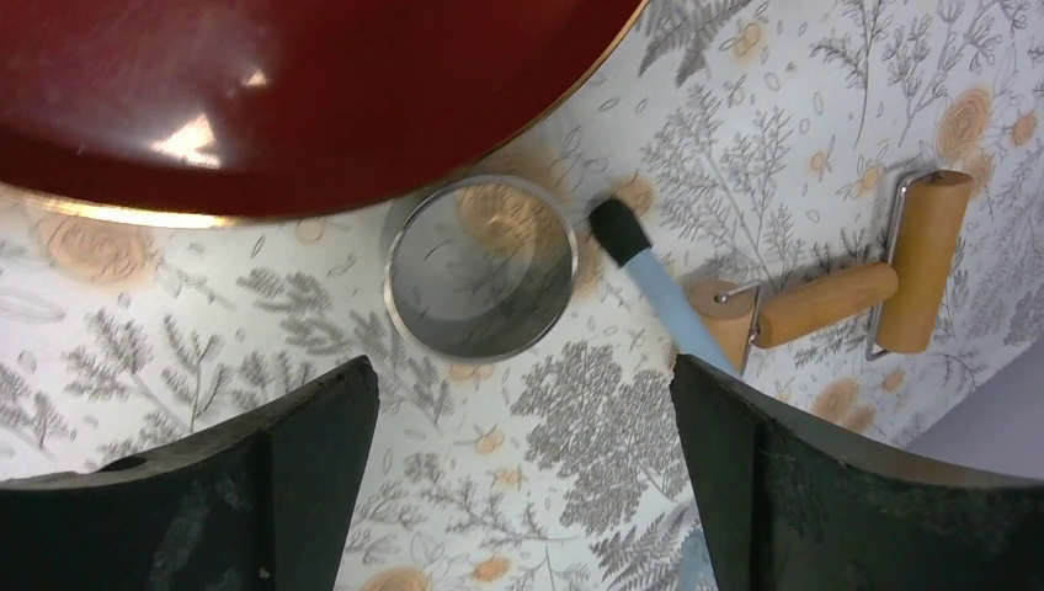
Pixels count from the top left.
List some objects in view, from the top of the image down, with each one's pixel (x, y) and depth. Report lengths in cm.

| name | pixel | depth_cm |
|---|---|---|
| dark red bowl | [229, 111] | 16.7 |
| light blue brush | [613, 224] | 21.8 |
| wooden dough roller | [910, 289] | 30.4 |

